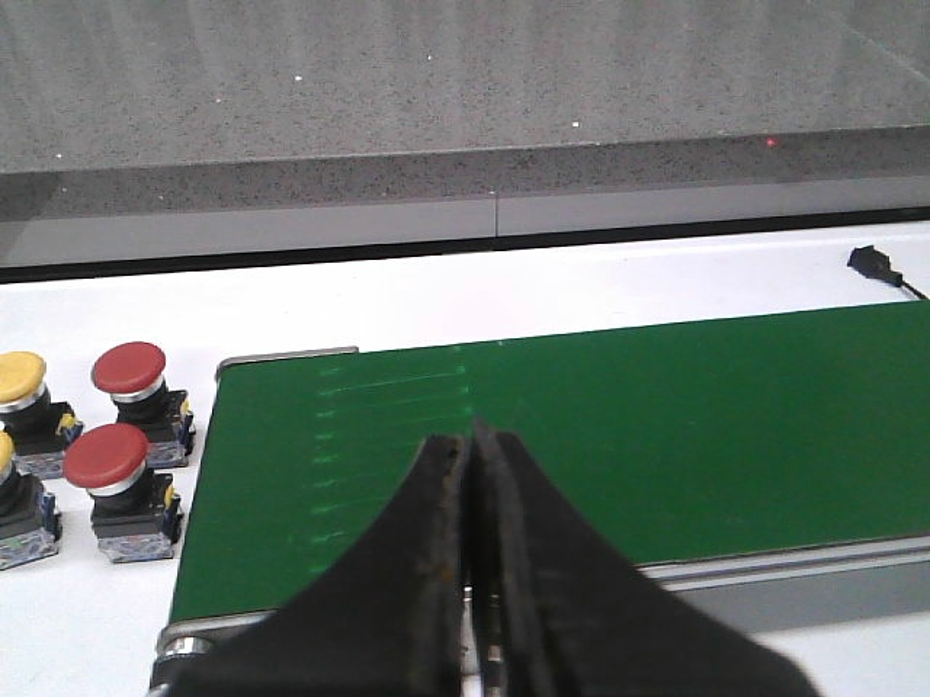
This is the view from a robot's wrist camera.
Is the red button at (x=127, y=369)'s width under 1.7 cm? Answer yes or no. no
how far the yellow button at (x=21, y=366) from the red button at (x=127, y=369) 5.9 cm
Report the depth value at the yellow button at (x=21, y=366). 39.0 cm
